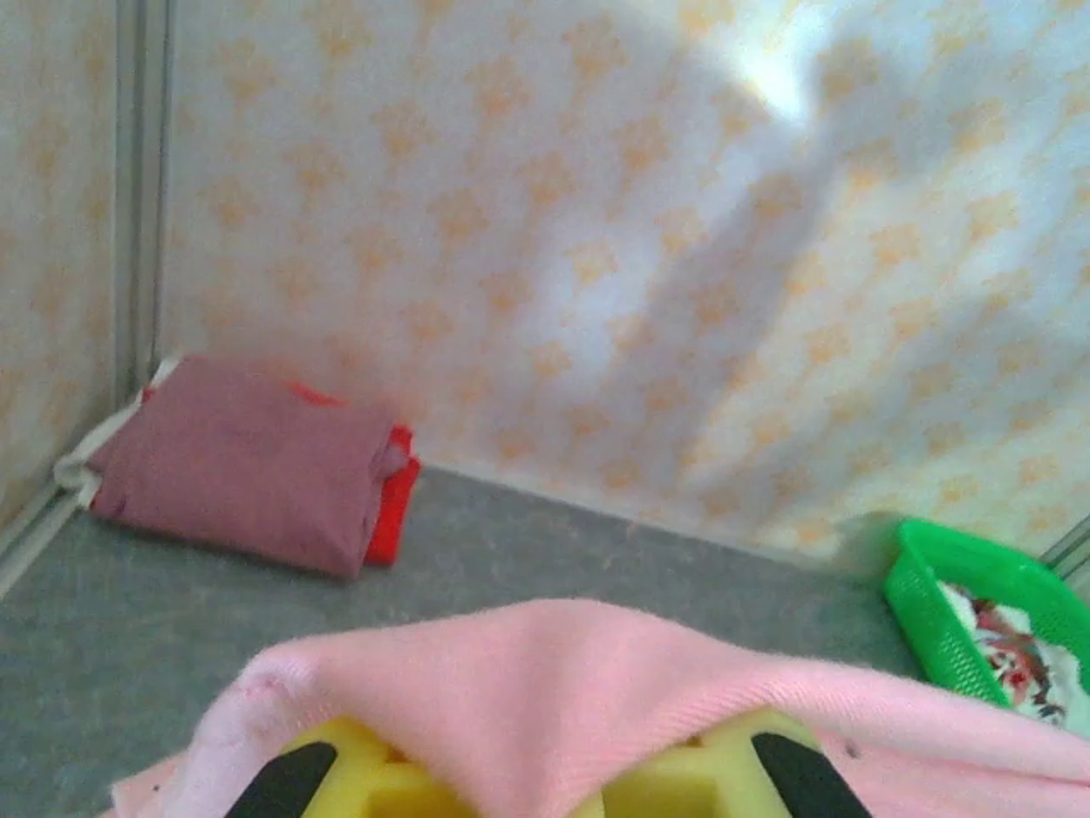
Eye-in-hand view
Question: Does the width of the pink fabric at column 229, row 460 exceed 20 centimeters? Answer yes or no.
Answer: Yes.

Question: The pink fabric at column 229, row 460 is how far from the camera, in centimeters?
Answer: 61.4 centimeters.

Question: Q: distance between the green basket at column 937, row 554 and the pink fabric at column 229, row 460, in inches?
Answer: 34.8 inches.

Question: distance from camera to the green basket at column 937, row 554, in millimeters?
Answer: 896 millimeters.

